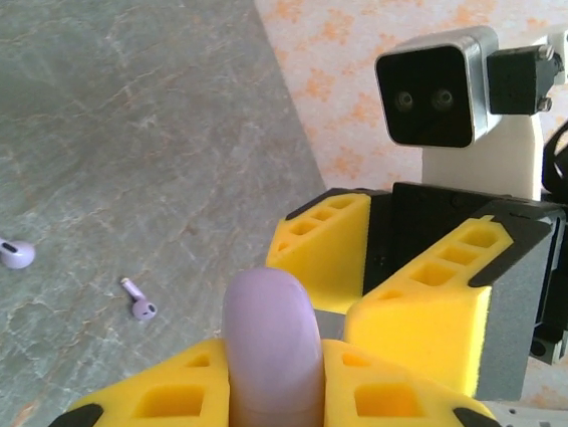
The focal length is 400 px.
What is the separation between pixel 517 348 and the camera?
0.124m

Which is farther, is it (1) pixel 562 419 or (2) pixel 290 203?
(2) pixel 290 203

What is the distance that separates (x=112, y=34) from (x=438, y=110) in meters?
0.289

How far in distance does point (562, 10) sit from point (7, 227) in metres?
0.674

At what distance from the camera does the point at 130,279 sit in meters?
0.278

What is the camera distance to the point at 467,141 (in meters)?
0.156

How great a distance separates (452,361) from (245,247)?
1.036ft

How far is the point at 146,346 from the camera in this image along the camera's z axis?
0.895 ft

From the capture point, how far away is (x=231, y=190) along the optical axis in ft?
1.379

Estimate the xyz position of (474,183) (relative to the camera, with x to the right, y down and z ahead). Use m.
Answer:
(0.084, -0.013, 0.177)

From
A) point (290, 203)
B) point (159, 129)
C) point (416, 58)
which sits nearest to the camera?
point (416, 58)

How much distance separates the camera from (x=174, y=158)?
0.354 metres

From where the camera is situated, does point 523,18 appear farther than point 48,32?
Yes

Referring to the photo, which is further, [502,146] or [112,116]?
[112,116]

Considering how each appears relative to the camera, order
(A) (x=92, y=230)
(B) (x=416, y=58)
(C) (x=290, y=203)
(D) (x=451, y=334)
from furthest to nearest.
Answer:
1. (C) (x=290, y=203)
2. (A) (x=92, y=230)
3. (B) (x=416, y=58)
4. (D) (x=451, y=334)

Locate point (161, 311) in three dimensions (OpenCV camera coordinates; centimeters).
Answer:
(-9.3, 7.4, 29.3)

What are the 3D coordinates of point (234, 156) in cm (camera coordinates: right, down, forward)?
(-5.6, -6.4, 44.3)

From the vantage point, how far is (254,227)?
17.30 inches

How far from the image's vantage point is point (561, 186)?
0.684 ft

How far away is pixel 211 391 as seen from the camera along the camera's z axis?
6.8 centimetres

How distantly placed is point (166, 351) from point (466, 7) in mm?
601

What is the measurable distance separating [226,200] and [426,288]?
0.312m

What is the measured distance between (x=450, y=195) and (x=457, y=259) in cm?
5.0
